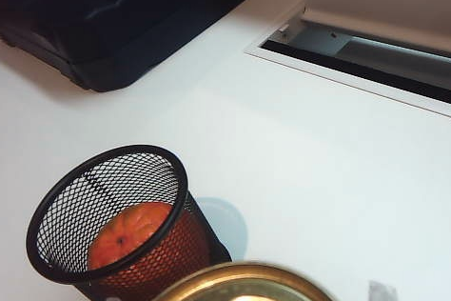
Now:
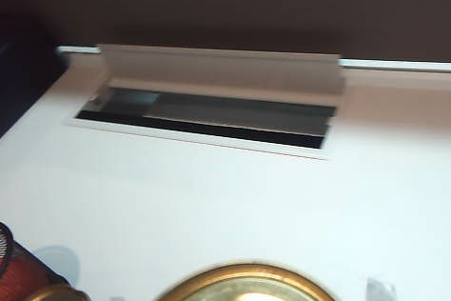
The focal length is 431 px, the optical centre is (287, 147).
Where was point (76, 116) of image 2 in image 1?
[260, 45]
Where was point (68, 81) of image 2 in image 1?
[258, 5]
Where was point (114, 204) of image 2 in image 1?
[299, 165]
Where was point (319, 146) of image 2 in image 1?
out of view
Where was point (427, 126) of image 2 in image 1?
out of view
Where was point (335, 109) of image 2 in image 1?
out of view
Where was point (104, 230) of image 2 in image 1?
[283, 196]
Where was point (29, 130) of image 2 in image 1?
[206, 52]
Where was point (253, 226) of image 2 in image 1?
out of view
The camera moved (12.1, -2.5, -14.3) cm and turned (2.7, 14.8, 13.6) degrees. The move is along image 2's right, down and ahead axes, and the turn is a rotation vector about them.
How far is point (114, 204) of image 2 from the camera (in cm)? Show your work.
Match in image 1: (299, 165)
Lens distortion: small
With the camera's turn undone = (299, 165) rotated by (-2.7, -14.8, -13.6) degrees = (193, 196)
Parallax in x = 193 - 114 = 79 px
Pixels from centre = 193 - 287 = -94 px
Depth = (focal length × move right - pixels from centre × move ahead) / parallax = (431 × 12.1 - (-94) × (-14.3)) / 79 = (5215.1 - 1344.2) / 79 = 3870.9 / 79 = 49.0 cm
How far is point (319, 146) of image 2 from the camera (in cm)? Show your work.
Match in image 1: out of view, so can't triangulate
Depth by eye ≈ 48.9 cm
